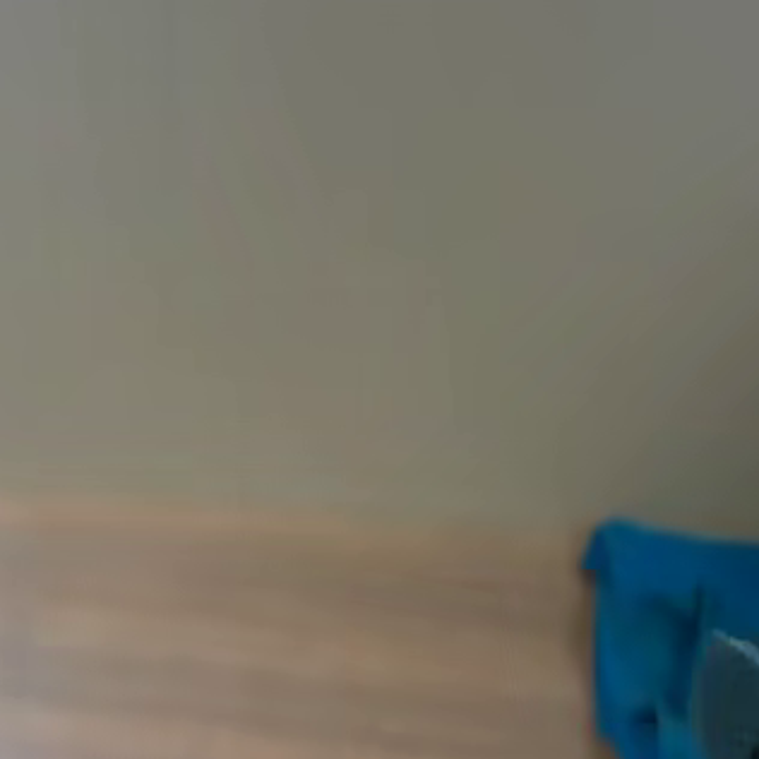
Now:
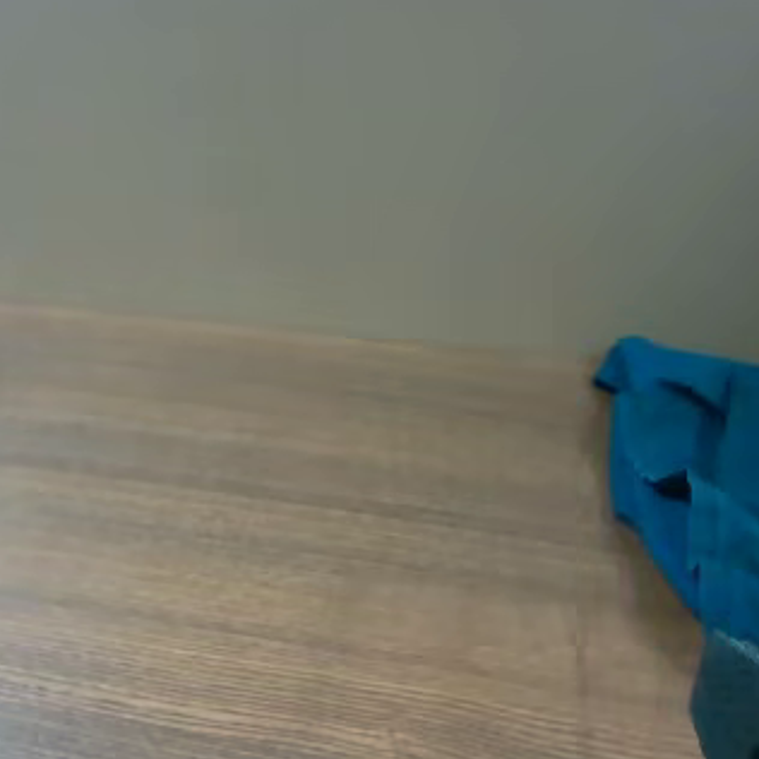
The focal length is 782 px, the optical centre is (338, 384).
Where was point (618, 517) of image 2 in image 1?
[600, 734]
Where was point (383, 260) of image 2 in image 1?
[377, 454]
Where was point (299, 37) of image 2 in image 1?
[289, 272]
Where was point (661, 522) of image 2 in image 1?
[639, 749]
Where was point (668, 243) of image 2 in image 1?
[640, 434]
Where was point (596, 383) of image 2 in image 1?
[581, 571]
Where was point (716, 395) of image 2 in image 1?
[687, 605]
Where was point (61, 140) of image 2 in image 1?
[77, 360]
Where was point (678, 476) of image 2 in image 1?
[649, 710]
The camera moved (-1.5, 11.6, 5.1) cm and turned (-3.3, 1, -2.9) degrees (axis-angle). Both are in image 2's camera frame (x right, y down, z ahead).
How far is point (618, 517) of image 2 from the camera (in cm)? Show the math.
Match in image 1: (600, 734)
Lens distortion: small
Corrected for the turn = (600, 734) rotated by (3.3, -1, 2.9) degrees = (563, 692)
Shift in y = 692 − 517 = 175 px
Pixels from centre = 692 − 384 = 308 px
Depth = (focal length × move down − pixels from centre × move ahead) ÷ shift = (782 × 11.6 − 308 × 5.1) ÷ 175 = (9071.2 − 1570.8) ÷ 175 = 7500.4 ÷ 175 = 42.9 cm
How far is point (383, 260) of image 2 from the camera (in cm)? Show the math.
Match in image 1: (377, 454)
Lens distortion: small
Corrected for the turn = (377, 454) rotated by (3.3, -1, 2.9) degrees = (361, 410)
Shift in y = 410 − 260 = 150 px
Pixels from centre = 410 − 384 = 26 px
Depth = (focal length × move down − pixels from centre × move ahead) ÷ shift = (782 × 11.6 − 26 × 5.1) ÷ 150 = (9071.2 − 132.6) ÷ 150 = 8938.6 ÷ 150 = 59.6 cm
